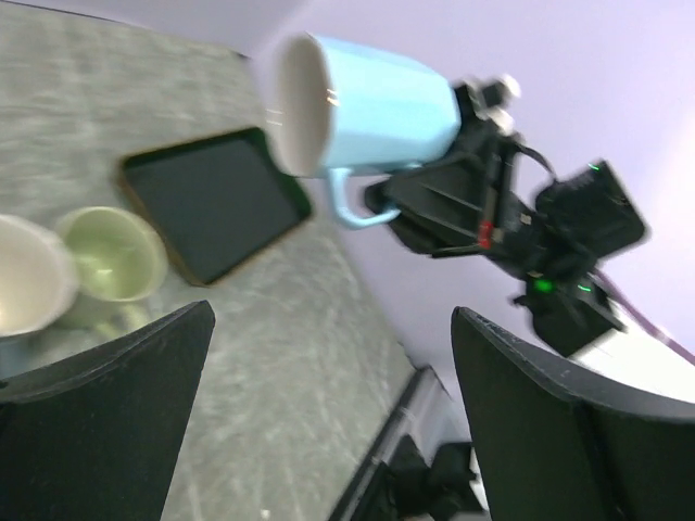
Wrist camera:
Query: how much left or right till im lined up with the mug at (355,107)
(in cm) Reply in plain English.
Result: Around 0.9 cm right.
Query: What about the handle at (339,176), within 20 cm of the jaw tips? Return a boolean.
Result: True
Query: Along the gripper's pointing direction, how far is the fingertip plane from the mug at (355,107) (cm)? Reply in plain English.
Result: It's 13.7 cm.
